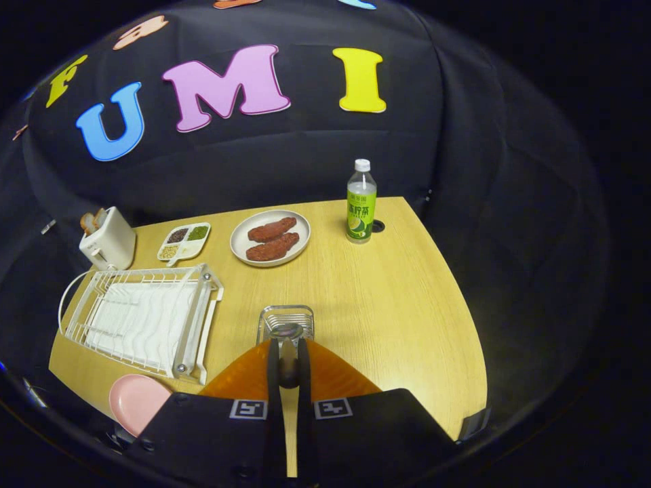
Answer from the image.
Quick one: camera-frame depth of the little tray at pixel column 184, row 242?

0.533 meters

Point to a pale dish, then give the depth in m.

column 240, row 241, 0.533 meters

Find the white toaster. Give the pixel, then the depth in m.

column 109, row 238, 0.391 meters

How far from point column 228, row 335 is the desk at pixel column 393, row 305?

0.311 meters

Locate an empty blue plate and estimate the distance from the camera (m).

empty blue plate not found

